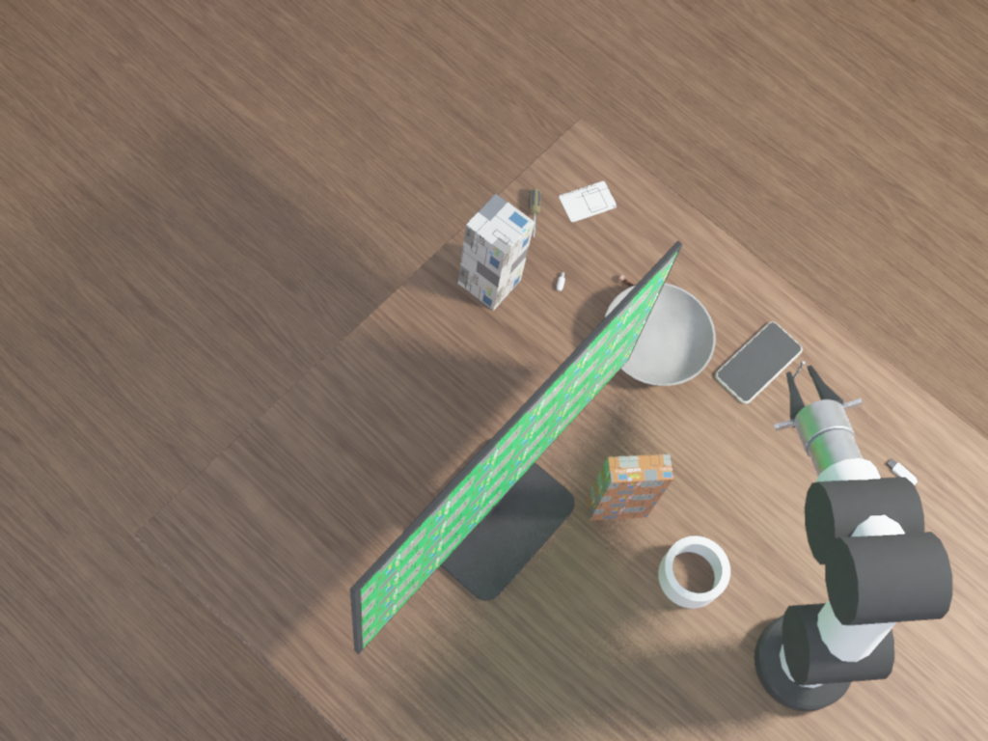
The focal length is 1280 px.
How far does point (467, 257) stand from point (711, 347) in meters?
0.418

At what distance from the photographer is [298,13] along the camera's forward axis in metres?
3.229

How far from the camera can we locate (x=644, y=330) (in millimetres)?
2093

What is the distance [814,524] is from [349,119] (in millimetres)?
1833

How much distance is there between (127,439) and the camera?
2761 mm

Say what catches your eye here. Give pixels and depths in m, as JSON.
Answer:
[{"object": "monitor", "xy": [497, 473], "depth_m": 1.651}]

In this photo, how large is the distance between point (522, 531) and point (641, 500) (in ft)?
0.622

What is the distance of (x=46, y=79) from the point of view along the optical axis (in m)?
3.091

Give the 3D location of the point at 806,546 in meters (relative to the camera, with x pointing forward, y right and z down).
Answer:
(1.978, 0.483, 0.272)

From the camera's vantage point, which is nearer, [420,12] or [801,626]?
[801,626]

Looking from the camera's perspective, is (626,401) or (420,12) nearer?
(626,401)

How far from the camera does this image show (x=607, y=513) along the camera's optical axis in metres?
1.935

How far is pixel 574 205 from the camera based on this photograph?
2177 mm

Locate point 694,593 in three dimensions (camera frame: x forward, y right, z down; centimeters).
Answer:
(188.5, 29.5, 32.9)

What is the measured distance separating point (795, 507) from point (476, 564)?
0.512 metres

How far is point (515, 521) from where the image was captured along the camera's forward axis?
1943 mm

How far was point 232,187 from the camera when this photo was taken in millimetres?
3021
